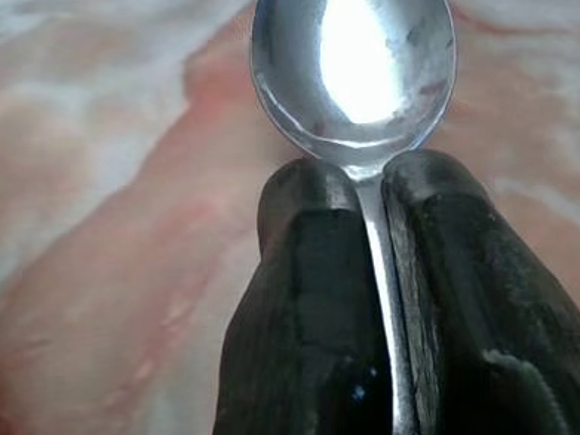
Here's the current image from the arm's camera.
| the point at (398, 12)–the shiny steel spoon at (353, 37) distance | 1 centimeter |
| the point at (143, 95) range from camera | 16 centimeters |
| the point at (284, 48) to the point at (100, 122) straight line | 6 centimeters |
